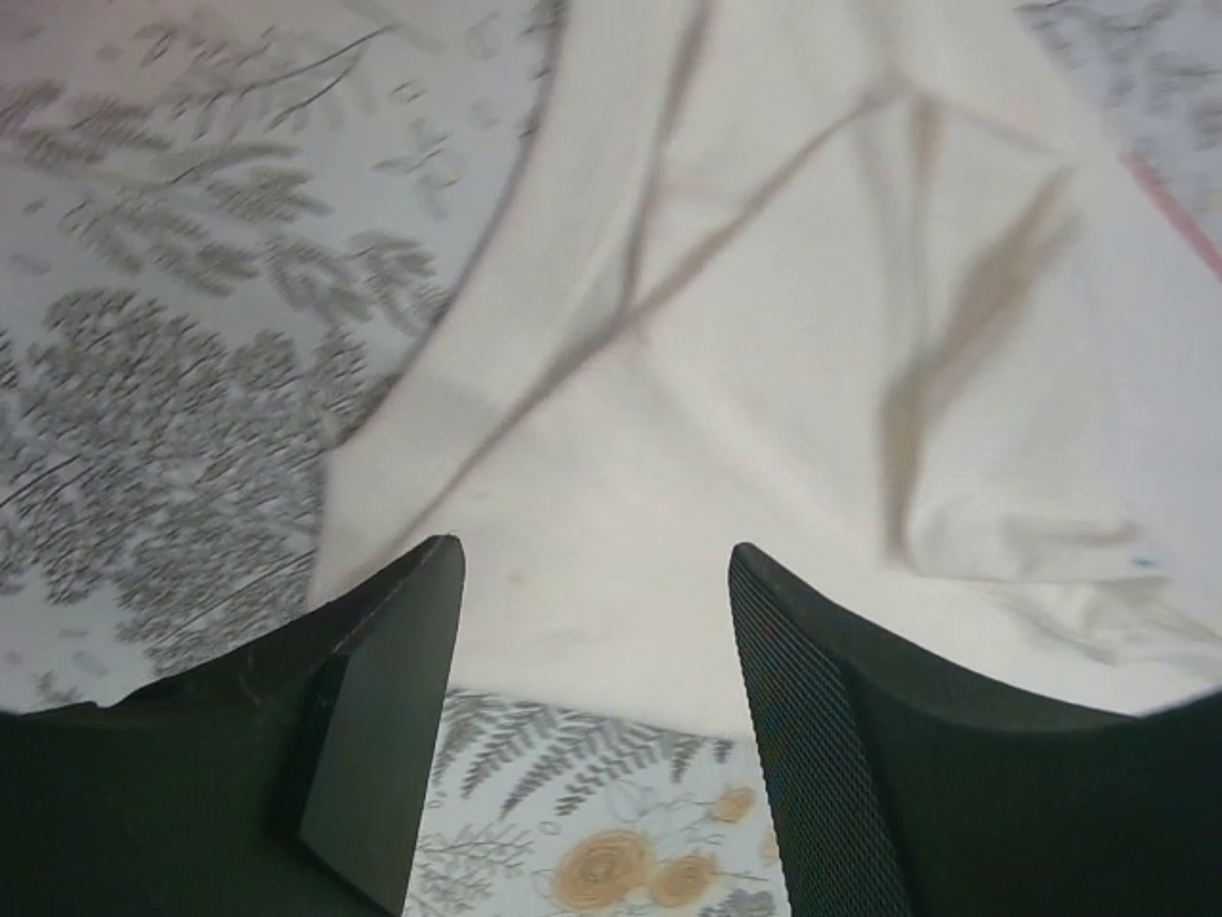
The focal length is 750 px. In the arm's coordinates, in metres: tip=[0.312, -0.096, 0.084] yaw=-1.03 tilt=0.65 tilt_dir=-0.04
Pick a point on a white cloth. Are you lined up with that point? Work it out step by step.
White cloth: at (787, 300)
Where the gripper would land, going straight down: (498, 453)
Offset right in the image ≈ 0.088 m
Offset up in the image ≈ 0.038 m
Image right, in the arm's axes = (cos(yaw), sin(yaw)) = (cos(-1.03), sin(-1.03)) = (0.515, -0.857)
Image up, in the arm's axes = (-sin(yaw), cos(yaw)) = (0.857, 0.515)
Move = offset right × image right + offset up × image up = 0.088 × (0.515, -0.857) + 0.038 × (0.857, 0.515) = (0.078, -0.056) m
Goal = tip + move = (0.312, -0.096) + (0.078, -0.056) = (0.390, -0.152) m
Length of the move = √(0.078² + (-0.056)²) = 0.096 m
Lined up (within 0.02 m)? 0.096 ≥ 0.02, so no
